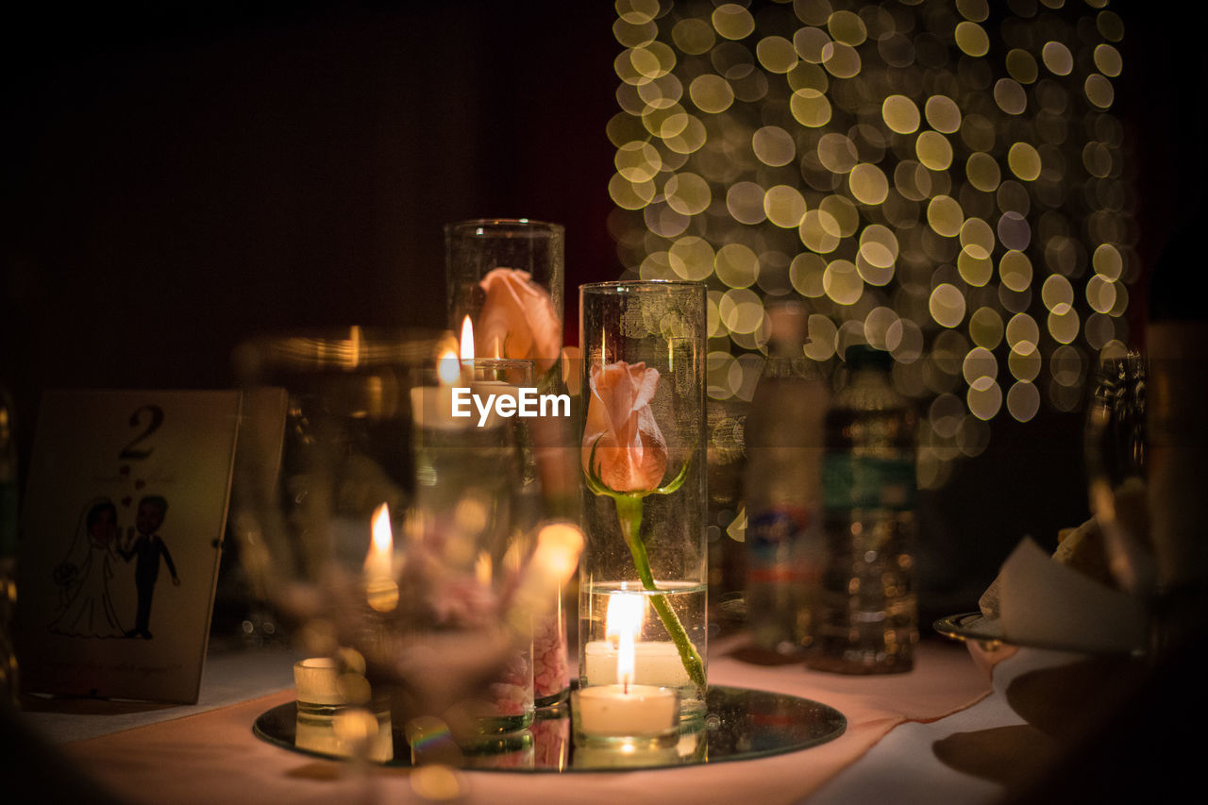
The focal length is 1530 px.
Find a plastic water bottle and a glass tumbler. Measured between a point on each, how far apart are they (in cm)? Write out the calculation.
Plastic water bottle: pixel (783, 489), depth: about 100.8 cm
Glass tumbler: pixel (644, 489), depth: about 72.0 cm
Gap in the image plane: about 10.1 cm
Depth gap = 100.8 - 72.0 = 28.8 cm
Distance = sqrt(gap in the image plane^2 + depth gap^2) = sqrt(10.1^2 + 28.8^2) = 30.5 cm
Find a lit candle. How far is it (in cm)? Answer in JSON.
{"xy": [625, 694], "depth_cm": 66.5}
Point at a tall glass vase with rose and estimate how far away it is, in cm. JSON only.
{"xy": [521, 330], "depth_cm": 75.0}
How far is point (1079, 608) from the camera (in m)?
0.609
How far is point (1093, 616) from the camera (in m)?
0.605
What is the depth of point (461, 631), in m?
0.631
